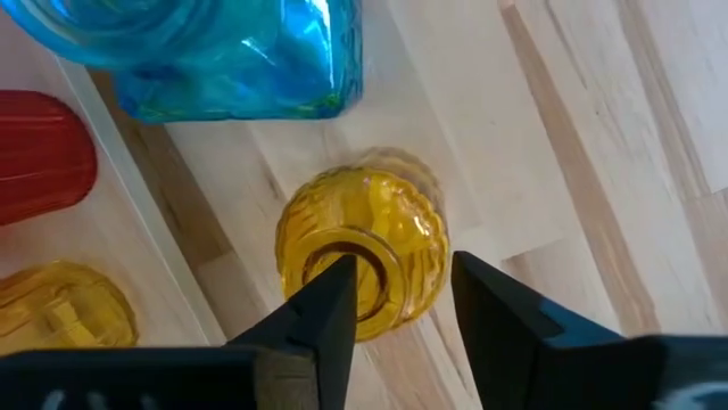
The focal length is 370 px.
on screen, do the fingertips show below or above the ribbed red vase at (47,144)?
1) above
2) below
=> 2
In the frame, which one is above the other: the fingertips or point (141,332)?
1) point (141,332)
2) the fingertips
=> 2
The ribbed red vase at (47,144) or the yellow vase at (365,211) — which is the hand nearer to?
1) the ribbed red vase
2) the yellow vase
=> 2
